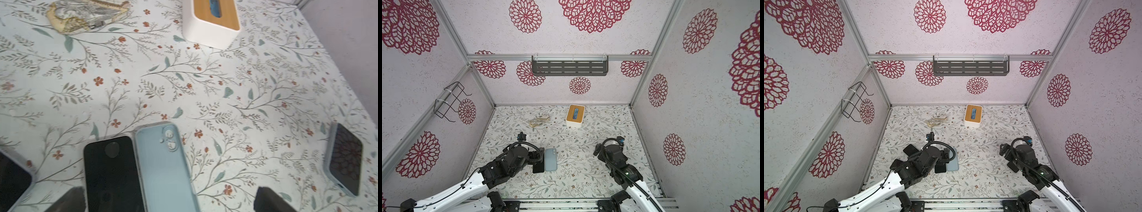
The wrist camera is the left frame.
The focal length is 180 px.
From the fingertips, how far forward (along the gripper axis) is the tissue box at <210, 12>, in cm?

38.2 cm forward.

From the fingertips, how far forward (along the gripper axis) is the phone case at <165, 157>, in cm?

15.6 cm forward.

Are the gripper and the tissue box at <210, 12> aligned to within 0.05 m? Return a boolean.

False

